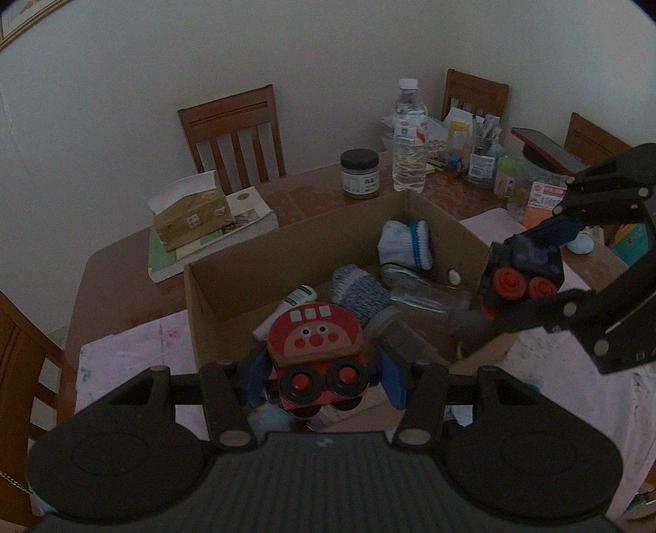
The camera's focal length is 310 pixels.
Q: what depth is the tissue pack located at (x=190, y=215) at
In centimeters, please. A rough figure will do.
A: 45cm.
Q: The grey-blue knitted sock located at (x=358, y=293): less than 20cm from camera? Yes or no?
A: No.
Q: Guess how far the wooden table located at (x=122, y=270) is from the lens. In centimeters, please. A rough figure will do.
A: 49cm.
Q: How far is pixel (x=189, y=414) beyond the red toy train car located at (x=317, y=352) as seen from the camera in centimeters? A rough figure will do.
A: 15cm.
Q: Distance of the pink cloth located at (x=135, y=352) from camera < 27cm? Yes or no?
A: No.
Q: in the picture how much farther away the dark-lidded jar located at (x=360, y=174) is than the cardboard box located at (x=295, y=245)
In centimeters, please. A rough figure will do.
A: 17cm.
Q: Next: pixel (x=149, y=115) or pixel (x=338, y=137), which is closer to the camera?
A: Pixel (x=149, y=115).
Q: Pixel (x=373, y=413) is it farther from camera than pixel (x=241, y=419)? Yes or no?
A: Yes.
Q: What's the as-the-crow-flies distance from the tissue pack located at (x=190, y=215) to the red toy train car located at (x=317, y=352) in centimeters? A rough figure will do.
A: 40cm.
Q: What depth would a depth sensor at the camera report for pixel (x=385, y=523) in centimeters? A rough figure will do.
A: 3cm.
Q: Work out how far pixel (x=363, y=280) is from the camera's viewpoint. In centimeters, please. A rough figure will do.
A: 35cm.
